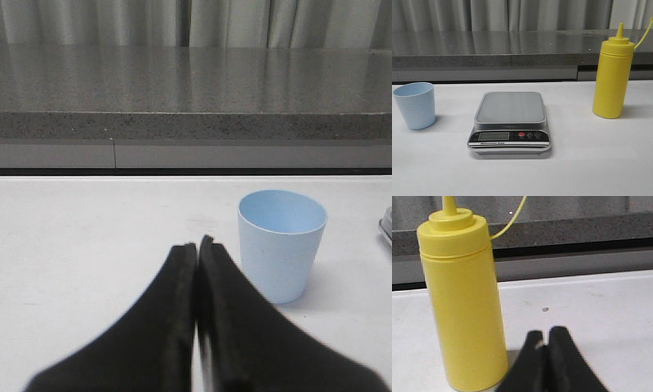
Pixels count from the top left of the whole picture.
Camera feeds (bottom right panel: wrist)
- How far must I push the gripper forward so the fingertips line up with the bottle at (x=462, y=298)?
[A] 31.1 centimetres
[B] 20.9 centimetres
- B
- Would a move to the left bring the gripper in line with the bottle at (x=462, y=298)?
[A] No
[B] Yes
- B
